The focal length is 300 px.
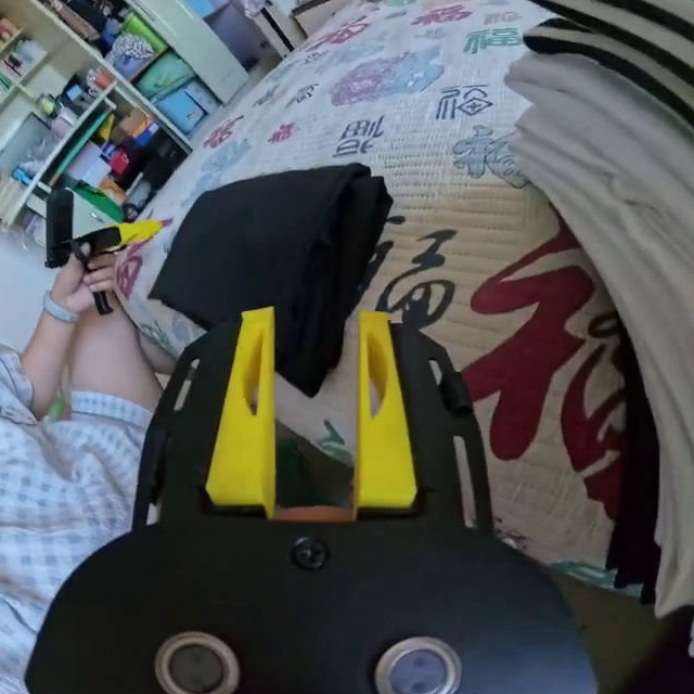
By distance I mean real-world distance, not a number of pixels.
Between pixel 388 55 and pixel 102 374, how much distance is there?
2.406 ft

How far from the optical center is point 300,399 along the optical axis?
0.780 feet

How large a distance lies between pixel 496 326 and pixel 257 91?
803mm

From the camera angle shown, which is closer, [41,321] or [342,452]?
[342,452]

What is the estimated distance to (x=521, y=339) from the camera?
15.9 cm

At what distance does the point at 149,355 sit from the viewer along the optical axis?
53.9 centimetres

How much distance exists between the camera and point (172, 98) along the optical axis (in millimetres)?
1437

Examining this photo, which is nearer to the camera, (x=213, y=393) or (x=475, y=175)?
(x=213, y=393)

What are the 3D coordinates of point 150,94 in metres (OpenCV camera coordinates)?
(-1.293, -1.676, 1.307)

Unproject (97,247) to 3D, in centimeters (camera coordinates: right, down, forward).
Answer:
(-36.1, -13.7, 33.1)

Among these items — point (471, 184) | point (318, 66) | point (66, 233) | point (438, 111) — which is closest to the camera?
point (471, 184)

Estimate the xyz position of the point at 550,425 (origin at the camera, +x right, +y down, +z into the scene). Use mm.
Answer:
(108, 43, 141)

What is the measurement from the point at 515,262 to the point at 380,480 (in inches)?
6.69

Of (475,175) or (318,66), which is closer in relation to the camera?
(475,175)

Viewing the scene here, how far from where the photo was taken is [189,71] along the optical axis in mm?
1355

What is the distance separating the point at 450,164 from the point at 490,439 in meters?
0.214

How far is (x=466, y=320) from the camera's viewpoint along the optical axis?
6.93 inches

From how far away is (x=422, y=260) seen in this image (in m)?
0.204

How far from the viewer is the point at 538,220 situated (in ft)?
0.578

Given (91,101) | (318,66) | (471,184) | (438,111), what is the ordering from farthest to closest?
(91,101) → (318,66) → (438,111) → (471,184)

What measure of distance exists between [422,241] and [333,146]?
19.3cm

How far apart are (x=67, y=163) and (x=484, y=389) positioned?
89.32 inches

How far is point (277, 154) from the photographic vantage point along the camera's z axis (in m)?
0.357
